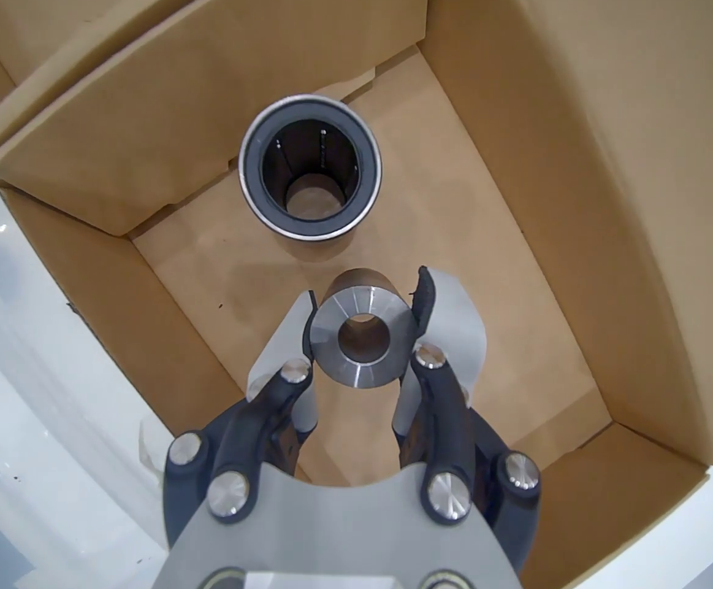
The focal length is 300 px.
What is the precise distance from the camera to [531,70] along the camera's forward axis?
0.109 metres

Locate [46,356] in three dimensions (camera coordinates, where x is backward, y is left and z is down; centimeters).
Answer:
(-16.9, 19.4, 3.9)

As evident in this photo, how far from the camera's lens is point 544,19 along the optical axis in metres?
0.097

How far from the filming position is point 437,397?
77 mm

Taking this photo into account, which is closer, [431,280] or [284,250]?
[431,280]

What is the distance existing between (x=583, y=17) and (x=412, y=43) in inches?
3.30

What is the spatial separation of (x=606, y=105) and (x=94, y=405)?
0.996 feet

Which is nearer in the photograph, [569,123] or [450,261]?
[569,123]

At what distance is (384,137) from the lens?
16.3 cm

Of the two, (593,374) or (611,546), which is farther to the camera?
(593,374)

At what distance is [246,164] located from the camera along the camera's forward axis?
0.333 ft

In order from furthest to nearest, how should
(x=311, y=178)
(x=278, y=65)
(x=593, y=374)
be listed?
1. (x=593, y=374)
2. (x=311, y=178)
3. (x=278, y=65)

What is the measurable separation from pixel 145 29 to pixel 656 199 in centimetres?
20.1

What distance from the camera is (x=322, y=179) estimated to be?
0.165 m

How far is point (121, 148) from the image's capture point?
0.118 metres

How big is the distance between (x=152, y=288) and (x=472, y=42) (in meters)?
0.200

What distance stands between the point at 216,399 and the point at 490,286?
17.0 cm

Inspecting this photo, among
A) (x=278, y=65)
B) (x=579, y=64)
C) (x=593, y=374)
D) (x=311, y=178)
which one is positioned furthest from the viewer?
(x=593, y=374)

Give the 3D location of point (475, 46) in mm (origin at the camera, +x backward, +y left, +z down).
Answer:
(-123, -52, -110)

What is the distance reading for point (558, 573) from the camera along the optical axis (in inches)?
5.76

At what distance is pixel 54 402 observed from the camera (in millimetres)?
173

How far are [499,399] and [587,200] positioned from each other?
0.128 m

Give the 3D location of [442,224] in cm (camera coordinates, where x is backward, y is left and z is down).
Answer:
(-17.1, -5.0, -4.1)
